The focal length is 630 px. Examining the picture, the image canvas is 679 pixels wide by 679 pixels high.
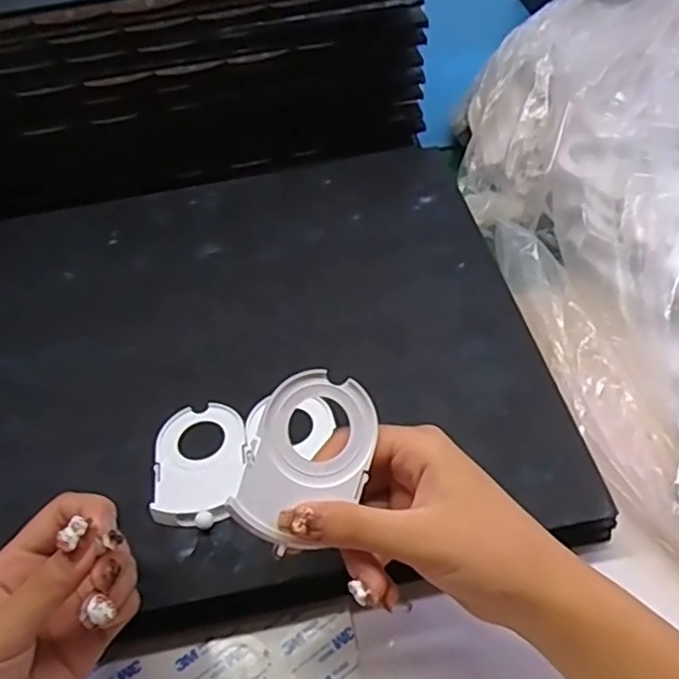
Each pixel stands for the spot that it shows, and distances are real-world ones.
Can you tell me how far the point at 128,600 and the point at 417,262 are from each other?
0.30m

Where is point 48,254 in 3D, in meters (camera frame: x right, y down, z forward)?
(-0.252, -0.073, 0.549)

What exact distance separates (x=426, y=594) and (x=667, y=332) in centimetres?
22.6

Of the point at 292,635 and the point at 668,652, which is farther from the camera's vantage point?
the point at 292,635

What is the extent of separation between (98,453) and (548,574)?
0.28m

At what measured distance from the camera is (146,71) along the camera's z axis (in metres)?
0.50

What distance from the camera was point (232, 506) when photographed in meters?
0.28

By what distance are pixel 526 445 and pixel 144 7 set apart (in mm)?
405

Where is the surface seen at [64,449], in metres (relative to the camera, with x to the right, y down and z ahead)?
(-0.178, 0.071, 0.409)

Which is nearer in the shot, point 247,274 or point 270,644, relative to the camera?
point 270,644

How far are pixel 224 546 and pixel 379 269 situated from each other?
229 millimetres

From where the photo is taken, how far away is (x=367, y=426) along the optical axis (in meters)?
0.29

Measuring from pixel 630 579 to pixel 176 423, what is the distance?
0.933ft

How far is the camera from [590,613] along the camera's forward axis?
266 mm

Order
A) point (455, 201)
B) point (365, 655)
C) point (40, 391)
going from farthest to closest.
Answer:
point (455, 201) → point (40, 391) → point (365, 655)

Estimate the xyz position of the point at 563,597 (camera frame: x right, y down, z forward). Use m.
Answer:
(0.094, 0.109, 0.267)

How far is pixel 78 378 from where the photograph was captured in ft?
1.43

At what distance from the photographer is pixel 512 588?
10.57 inches

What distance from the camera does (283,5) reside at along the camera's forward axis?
492 mm

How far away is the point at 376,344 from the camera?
429 mm

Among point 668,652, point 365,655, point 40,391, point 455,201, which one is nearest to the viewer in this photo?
point 668,652

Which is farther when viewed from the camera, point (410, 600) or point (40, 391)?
point (40, 391)

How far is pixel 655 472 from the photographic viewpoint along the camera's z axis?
35.9 cm
